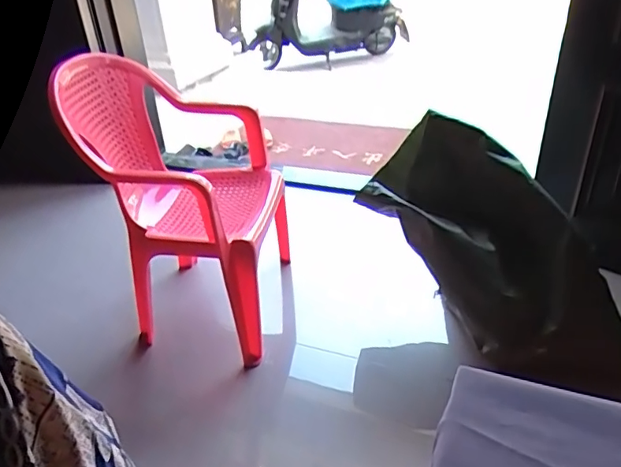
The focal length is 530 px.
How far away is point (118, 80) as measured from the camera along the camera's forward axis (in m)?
1.33

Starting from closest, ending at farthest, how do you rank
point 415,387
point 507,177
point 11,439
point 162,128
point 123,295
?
point 11,439, point 507,177, point 415,387, point 123,295, point 162,128

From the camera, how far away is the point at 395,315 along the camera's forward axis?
183.1 centimetres

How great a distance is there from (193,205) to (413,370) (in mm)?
854

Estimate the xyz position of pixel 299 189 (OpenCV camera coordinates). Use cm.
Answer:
(-5.0, -19.0, 228.0)

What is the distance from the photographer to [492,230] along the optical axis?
1166 millimetres

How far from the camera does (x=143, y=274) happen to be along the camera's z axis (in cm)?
130.0

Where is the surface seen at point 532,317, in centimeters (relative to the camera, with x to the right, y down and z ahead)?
(49.9, 18.9, 118.3)

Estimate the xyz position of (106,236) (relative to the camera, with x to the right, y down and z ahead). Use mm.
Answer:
(-812, 11, 2095)

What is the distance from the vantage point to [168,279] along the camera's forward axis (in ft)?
6.31

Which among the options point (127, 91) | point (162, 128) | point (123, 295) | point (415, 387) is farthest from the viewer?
point (162, 128)

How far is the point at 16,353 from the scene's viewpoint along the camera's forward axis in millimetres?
239

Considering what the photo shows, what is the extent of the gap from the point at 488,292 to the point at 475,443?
0.76 m

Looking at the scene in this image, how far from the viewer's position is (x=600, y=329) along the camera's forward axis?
116.8 cm

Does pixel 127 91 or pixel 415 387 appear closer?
pixel 127 91

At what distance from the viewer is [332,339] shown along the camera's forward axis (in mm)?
2090

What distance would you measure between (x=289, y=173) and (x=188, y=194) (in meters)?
0.91

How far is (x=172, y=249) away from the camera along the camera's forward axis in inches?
48.59

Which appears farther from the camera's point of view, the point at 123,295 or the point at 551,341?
the point at 123,295

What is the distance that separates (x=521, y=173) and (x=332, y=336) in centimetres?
111.4

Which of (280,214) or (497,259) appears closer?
(497,259)

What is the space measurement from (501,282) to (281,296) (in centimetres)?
89.9

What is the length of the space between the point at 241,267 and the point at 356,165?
179.4 cm
